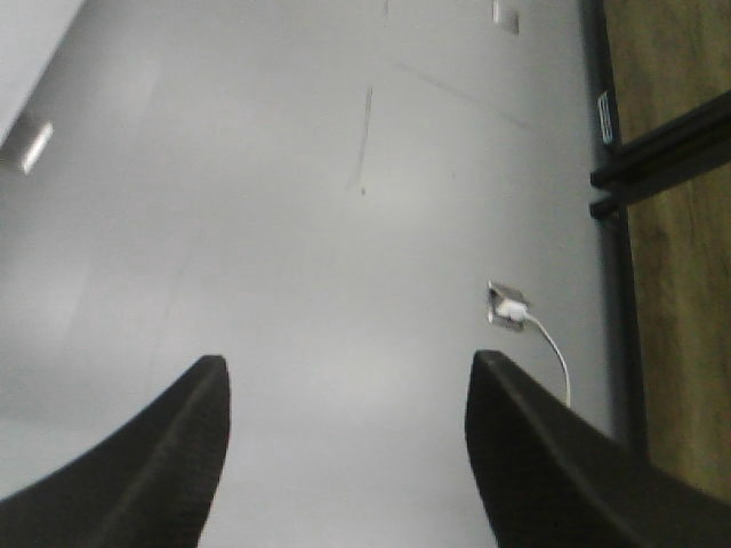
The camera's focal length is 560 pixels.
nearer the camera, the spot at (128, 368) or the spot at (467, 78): The spot at (128, 368)
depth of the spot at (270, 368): 44.6 inches
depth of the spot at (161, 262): 44.0 inches
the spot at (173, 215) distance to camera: 45.8 inches
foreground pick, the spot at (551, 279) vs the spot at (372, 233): The spot at (372, 233)
